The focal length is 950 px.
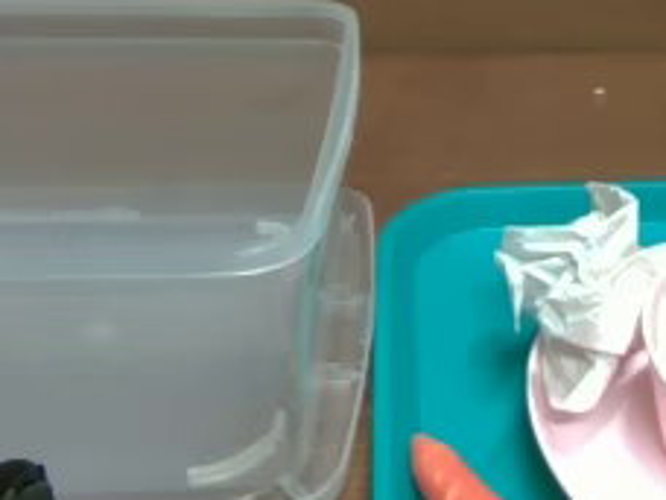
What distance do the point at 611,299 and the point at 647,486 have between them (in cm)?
5.7

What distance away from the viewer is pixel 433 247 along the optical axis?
0.419 metres

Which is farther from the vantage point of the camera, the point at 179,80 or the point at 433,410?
the point at 179,80

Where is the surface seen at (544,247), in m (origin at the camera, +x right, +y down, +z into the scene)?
(0.075, -0.001, 0.328)

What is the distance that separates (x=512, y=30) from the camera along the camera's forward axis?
0.592 meters

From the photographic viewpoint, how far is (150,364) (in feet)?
0.934

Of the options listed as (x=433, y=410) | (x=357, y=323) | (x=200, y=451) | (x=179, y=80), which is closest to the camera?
(x=200, y=451)

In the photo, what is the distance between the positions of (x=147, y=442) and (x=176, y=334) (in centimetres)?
5.5

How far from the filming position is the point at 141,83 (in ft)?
1.374

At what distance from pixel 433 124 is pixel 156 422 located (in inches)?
10.66

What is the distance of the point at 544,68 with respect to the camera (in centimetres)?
57.7

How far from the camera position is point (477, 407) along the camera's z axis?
0.339 metres

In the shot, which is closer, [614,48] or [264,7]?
[264,7]

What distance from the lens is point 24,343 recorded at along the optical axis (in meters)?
0.285

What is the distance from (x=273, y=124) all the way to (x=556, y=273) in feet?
0.518

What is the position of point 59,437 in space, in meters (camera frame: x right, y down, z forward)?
(-0.080, 0.056, 0.312)

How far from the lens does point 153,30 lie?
0.402 meters

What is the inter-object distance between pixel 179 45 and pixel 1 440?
0.171 metres

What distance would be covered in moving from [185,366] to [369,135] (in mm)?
259

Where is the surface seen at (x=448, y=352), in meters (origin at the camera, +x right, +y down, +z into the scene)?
(0.045, 0.039, 0.364)

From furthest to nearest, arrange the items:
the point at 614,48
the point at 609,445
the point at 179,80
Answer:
the point at 614,48, the point at 179,80, the point at 609,445

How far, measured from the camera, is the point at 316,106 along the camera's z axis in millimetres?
413
